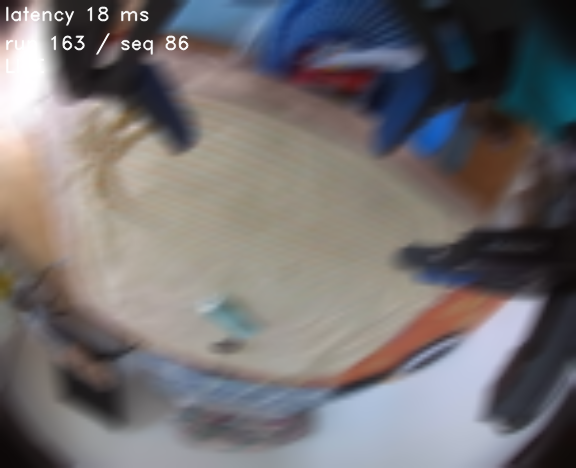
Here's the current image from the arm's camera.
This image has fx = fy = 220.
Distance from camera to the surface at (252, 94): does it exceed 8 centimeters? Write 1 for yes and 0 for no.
1
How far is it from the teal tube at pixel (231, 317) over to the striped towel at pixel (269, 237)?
about 14.5 centimeters
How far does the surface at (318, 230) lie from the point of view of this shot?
about 21.6 centimeters
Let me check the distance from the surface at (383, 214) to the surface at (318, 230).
about 6.9 centimeters
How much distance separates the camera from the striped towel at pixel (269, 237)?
about 21.7 centimeters
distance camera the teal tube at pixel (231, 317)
about 27.7 centimeters
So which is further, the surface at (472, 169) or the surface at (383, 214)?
the surface at (472, 169)
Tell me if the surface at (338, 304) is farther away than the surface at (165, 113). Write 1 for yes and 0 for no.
1
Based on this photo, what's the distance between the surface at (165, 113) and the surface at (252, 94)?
about 9.6 centimeters
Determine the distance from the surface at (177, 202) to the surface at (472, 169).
about 76.8 centimeters
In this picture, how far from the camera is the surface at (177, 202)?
about 19.5 centimeters
